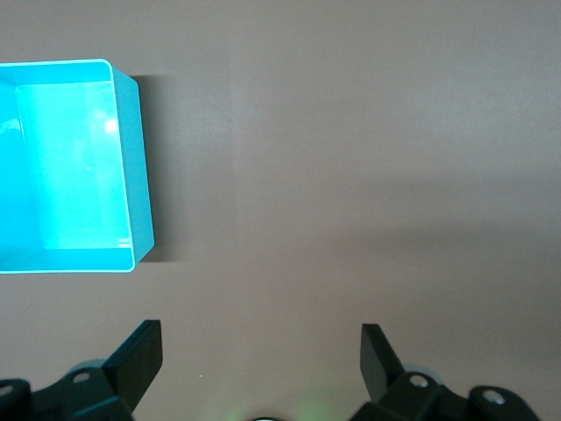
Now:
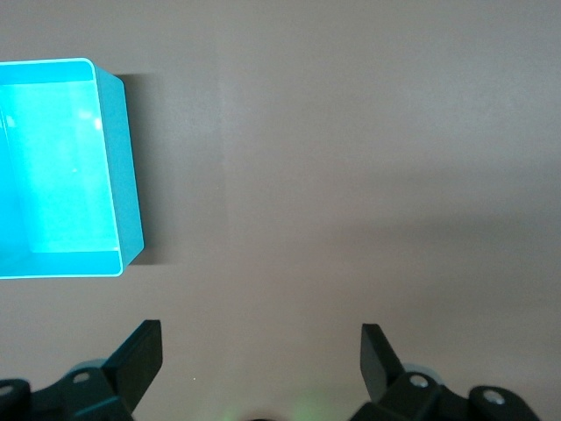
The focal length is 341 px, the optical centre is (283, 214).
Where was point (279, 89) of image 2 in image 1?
[289, 92]
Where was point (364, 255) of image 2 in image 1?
[370, 255]
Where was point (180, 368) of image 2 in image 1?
[187, 366]
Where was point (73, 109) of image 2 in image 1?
[88, 109]
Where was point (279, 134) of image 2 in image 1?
[288, 135]
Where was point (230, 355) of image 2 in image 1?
[237, 353]
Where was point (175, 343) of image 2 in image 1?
[183, 340]
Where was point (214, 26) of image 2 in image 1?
[227, 30]
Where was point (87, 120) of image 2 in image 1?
[102, 120]
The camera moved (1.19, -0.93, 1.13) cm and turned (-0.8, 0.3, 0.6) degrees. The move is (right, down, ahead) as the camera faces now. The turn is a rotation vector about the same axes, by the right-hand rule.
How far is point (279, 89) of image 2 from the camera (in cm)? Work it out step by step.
Same point in image 1: (289, 92)
Lens distortion: small
Corrected for the turn = (289, 92) rotated by (0.8, -0.3, -0.6) degrees = (286, 87)
Parallax in x = 286 - 279 = 7 px, too small to triangulate
Estimated depth ≈ 55.8 cm
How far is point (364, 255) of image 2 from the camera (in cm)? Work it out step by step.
Same point in image 1: (370, 255)
Lens distortion: small
Corrected for the turn = (370, 255) rotated by (0.8, -0.3, -0.6) degrees = (368, 249)
Parallax in y = 249 - 255 = -6 px, too small to triangulate
Estimated depth ≈ 61.2 cm
